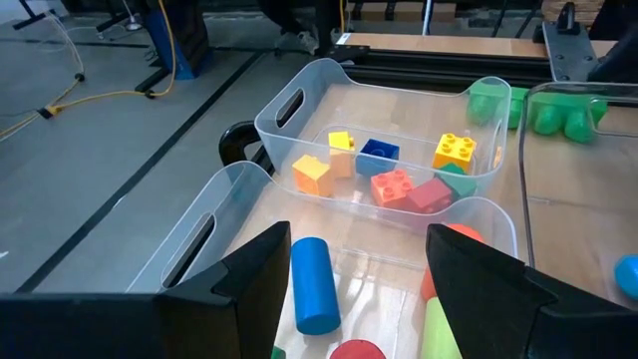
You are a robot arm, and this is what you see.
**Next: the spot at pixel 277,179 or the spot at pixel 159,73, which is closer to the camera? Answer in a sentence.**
Comparing the spot at pixel 277,179 with the spot at pixel 159,73, the nearer to the camera is the spot at pixel 277,179.

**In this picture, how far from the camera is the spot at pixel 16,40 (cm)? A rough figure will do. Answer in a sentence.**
Seen from the camera, the spot at pixel 16,40 lies at a depth of 348 cm.

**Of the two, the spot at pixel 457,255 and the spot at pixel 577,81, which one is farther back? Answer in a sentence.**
Looking at the spot at pixel 457,255 and the spot at pixel 577,81, the one further back is the spot at pixel 577,81.

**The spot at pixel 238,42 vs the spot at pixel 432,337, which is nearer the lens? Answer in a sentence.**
Between the spot at pixel 238,42 and the spot at pixel 432,337, the one more in the foreground is the spot at pixel 432,337.

